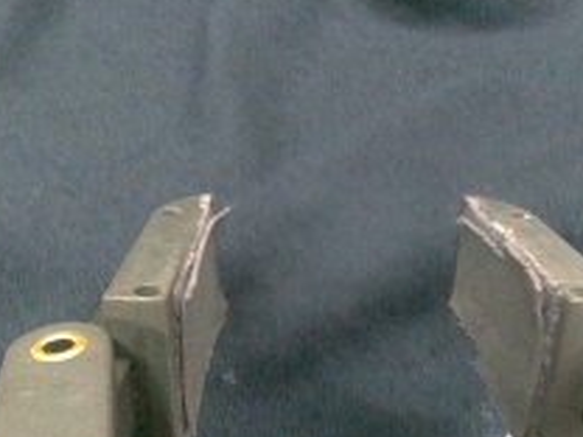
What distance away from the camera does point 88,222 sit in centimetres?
16.5

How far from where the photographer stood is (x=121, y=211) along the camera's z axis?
6.60 inches

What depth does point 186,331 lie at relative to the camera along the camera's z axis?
0.080 metres

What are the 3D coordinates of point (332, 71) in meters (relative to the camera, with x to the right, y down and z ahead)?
(0.014, -0.051, 0.212)

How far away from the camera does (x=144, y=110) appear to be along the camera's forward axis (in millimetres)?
198

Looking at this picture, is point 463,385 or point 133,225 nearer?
point 463,385

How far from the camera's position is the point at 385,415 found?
0.133 m

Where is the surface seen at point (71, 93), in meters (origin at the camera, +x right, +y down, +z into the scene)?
(-0.074, -0.042, 0.205)

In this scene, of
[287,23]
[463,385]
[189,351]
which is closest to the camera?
[189,351]

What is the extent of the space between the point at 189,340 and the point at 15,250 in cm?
9.9

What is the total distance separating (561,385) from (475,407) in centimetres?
5.2

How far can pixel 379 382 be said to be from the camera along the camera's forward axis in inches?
5.59

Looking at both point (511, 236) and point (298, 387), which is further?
point (298, 387)

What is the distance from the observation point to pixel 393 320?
5.78 inches

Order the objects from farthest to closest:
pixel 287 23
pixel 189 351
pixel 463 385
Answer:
pixel 287 23
pixel 463 385
pixel 189 351

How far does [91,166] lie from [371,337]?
0.096 m

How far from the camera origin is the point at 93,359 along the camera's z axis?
68 mm

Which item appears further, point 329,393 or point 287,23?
point 287,23

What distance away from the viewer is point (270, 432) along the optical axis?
132mm

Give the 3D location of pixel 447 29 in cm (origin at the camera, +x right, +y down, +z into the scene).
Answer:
(5.9, -7.1, 23.1)

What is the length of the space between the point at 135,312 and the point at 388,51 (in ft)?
0.561
